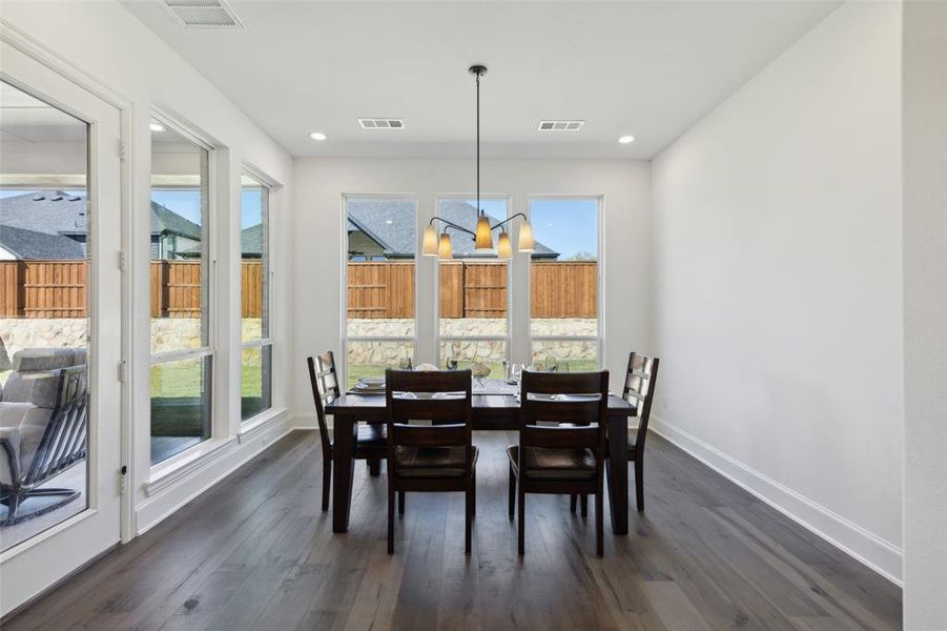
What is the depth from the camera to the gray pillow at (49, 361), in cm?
225.2
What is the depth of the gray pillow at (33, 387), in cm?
220.1
